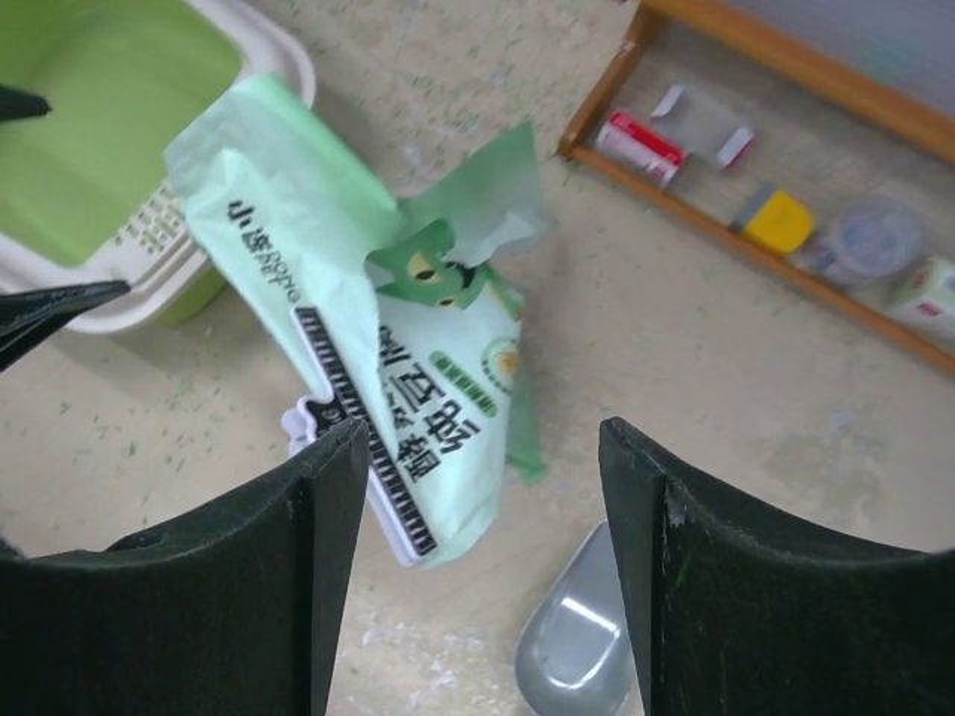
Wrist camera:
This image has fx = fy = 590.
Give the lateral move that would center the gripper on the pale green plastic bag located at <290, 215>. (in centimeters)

left 11.0

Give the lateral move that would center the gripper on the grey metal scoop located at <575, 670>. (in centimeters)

right 6.6

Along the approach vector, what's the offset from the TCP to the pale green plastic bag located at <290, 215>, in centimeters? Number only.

19.1

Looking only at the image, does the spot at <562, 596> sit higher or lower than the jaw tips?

lower

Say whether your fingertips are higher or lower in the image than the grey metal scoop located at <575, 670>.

higher

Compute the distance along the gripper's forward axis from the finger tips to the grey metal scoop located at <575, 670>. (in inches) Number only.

0.5

